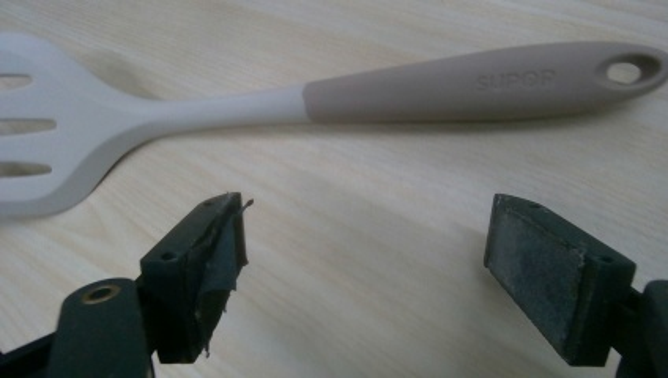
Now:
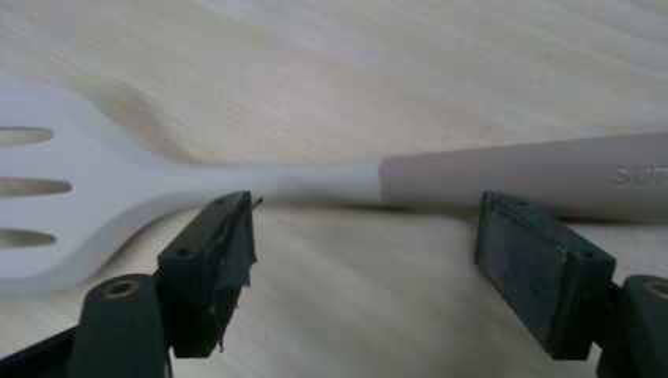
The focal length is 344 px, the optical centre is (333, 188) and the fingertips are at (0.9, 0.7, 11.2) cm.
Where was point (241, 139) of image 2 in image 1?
[205, 79]
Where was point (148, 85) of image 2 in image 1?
[129, 49]
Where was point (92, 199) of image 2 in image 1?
[76, 133]
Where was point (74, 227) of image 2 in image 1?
[64, 157]
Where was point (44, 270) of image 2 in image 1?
[46, 194]
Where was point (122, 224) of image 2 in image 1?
[105, 153]
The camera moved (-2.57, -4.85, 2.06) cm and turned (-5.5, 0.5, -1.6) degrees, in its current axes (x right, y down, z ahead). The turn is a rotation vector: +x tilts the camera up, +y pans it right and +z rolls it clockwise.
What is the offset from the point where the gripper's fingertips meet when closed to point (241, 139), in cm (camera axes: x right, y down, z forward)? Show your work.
Same point in image 1: (205, 79)
Lens distortion: small
With the camera's turn undone = (205, 79) rotated by (5.5, -0.5, 1.6) degrees = (200, 37)
Disparity in y = 37 - 139 = -102 px
Pixels from centre = 37 - 188 = -151 px
Depth = (focal length × move down - pixels from centre × move ahead) / disparity = (344 × (-4.85) - (-151) × 2.06) / (-102) = (-1668.4 - (-311.06)) / (-102) = -1357.34 / (-102) = 13.3 cm
Right of the camera = (x - centre x) × depth / focal length = (241 - 333) × 13.3 / 344 = -3.6 cm
Down from the camera = (y - centre y) × depth / focal length = (139 - 188) × 13.3 / 344 = -1.9 cm
From the fingertips = (right, down, depth) - fingertips = (-3.6, -1.9, 13.3) - (0.9, 0.7, 11.2) = (-4.5, -2.6, 2.1) cm
If I closed now, would that point be between the fingertips? no
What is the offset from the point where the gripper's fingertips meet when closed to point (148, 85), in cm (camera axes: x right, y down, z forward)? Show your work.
Same point in image 1: (129, 49)
Lens distortion: small
With the camera's turn undone = (129, 49) rotated by (5.5, -0.5, 1.6) degrees = (120, 2)
Disparity in y = 2 - 85 = -83 px
Pixels from centre = 2 - 188 = -186 px
Depth = (focal length × move down - pixels from centre × move ahead) / disparity = (344 × (-4.85) - (-186) × 2.06) / (-83) = (-1668.4 - (-383.16)) / (-83) = -1285.24 / (-83) = 15.5 cm
Right of the camera = (x - centre x) × depth / focal length = (148 - 333) × 15.5 / 344 = -8.3 cm
Down from the camera = (y - centre y) × depth / focal length = (85 - 188) × 15.5 / 344 = -4.6 cm
From the fingertips = (right, down, depth) - fingertips = (-8.3, -4.6, 15.5) - (0.9, 0.7, 11.2) = (-9.2, -5.3, 4.3) cm
If I closed now, would that point be between the fingertips? no
